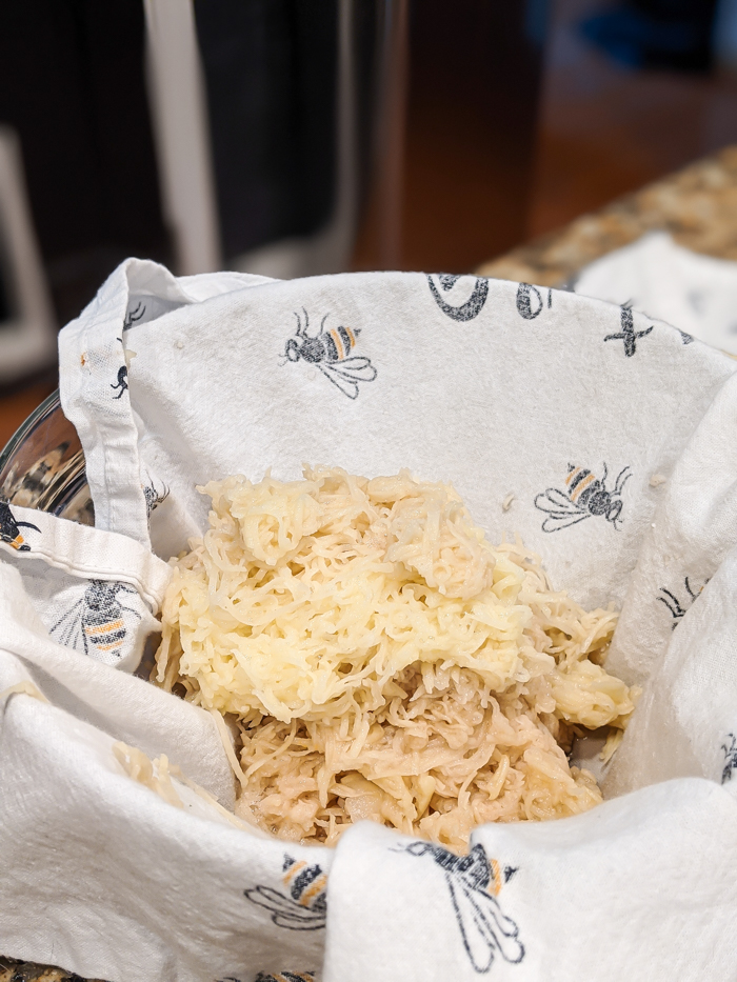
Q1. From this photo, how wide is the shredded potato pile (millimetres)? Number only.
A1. 145

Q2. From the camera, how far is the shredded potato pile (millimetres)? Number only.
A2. 394

